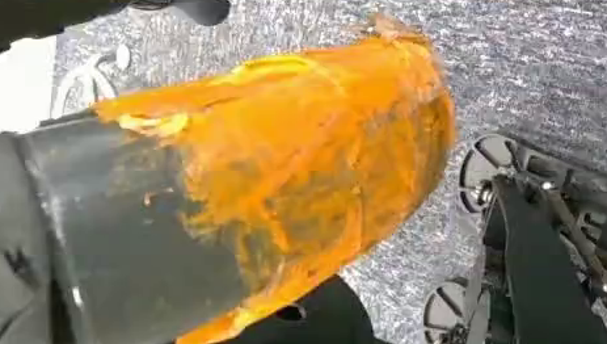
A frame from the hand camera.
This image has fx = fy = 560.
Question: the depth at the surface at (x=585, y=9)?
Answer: I'd estimate 557 millimetres.

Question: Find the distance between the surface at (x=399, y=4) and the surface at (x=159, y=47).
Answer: About 546 millimetres.

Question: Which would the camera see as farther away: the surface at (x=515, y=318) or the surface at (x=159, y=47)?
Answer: The surface at (x=159, y=47) is further away.

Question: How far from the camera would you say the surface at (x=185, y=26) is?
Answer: Around 1012 millimetres.

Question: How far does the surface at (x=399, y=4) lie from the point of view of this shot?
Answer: About 703 millimetres.

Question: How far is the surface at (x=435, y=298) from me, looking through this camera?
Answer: The depth is 715 millimetres.

